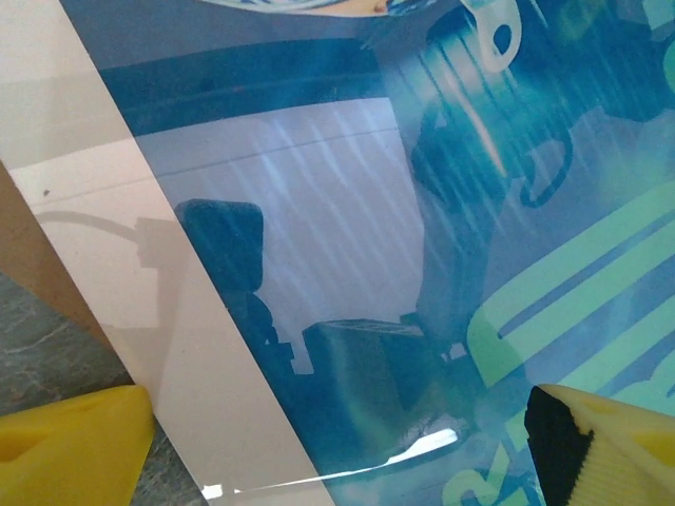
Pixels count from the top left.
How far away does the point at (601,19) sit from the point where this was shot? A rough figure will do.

roughly 13 centimetres

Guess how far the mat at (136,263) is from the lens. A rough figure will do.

roughly 9 centimetres

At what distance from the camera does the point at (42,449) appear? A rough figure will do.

roughly 7 centimetres

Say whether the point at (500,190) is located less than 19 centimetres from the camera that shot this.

yes

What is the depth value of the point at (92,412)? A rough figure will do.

roughly 8 centimetres

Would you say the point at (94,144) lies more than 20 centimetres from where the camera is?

no

